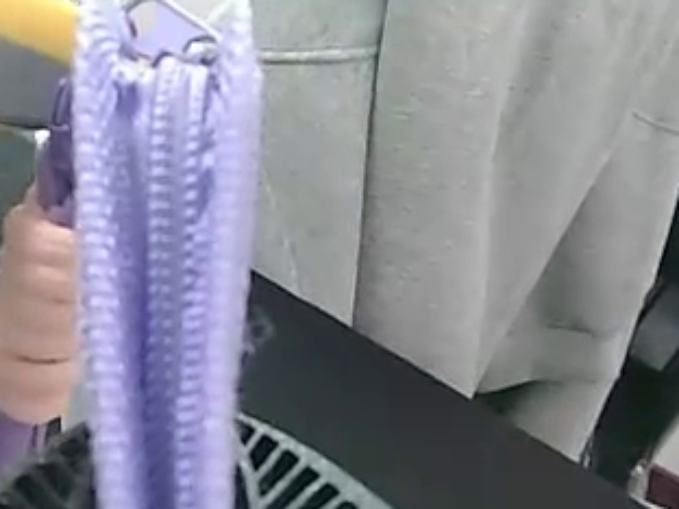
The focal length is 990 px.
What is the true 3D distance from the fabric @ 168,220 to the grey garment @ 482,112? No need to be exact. I'd say 48 cm.
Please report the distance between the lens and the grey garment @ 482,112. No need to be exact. Close to 56 cm.
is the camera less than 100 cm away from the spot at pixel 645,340 no
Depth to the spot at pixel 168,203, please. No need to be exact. The spot at pixel 168,203 sits about 10 cm away.
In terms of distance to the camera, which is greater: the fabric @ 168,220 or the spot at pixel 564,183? I'd go with the spot at pixel 564,183.
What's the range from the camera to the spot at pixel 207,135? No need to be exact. Somewhere near 10 cm.
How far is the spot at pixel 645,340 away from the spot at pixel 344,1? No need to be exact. The distance is about 124 cm.
